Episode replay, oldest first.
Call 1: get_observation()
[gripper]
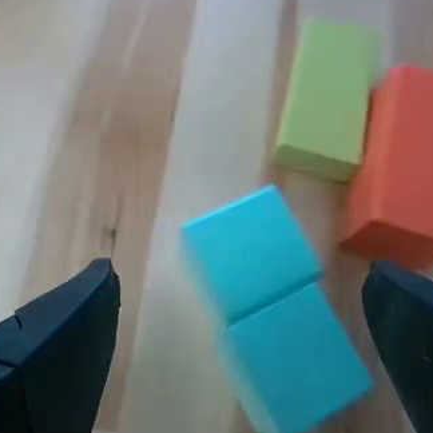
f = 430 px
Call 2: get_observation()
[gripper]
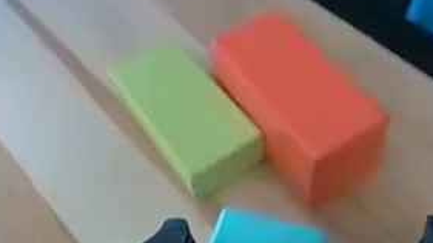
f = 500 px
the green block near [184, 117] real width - 1.2 inches
